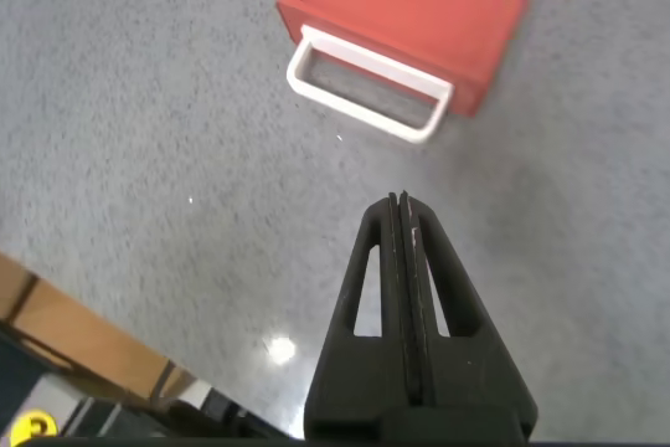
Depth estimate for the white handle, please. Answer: 364 millimetres.
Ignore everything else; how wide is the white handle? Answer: 58 millimetres.
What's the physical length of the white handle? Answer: 151 millimetres.
